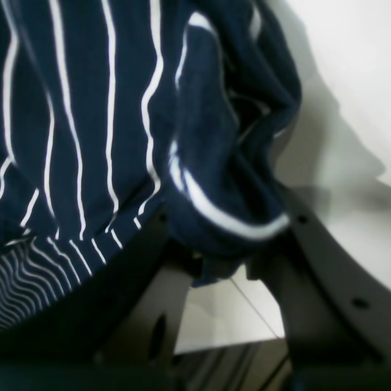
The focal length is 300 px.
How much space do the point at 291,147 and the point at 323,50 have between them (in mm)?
38

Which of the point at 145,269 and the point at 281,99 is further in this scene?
the point at 281,99

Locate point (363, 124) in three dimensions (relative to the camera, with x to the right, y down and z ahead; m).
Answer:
(0.062, -0.026, 0.103)

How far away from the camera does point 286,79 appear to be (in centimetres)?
9.8

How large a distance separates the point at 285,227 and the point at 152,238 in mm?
36

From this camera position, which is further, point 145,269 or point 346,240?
point 346,240

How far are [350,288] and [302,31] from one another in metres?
0.09

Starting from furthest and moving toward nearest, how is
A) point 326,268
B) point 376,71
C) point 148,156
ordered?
point 148,156 > point 376,71 > point 326,268

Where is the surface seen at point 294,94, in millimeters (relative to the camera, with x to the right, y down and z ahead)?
(34, -35, 99)

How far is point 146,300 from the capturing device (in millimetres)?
64

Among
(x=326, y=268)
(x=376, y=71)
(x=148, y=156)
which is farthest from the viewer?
(x=148, y=156)

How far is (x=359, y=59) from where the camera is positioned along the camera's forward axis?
0.316ft

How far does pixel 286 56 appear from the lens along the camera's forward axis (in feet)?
0.33

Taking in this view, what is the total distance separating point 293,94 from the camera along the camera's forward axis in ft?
0.32

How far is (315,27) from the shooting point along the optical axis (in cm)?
10.0

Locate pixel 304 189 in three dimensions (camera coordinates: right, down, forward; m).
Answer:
(0.048, -0.003, 0.126)

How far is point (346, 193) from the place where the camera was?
0.12 m

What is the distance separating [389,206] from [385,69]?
0.168 feet

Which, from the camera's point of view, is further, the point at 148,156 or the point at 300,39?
the point at 148,156

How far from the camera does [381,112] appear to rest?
0.10m

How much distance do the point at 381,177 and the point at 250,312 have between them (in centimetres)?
11.3

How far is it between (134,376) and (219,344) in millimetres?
191

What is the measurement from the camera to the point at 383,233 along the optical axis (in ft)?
0.38
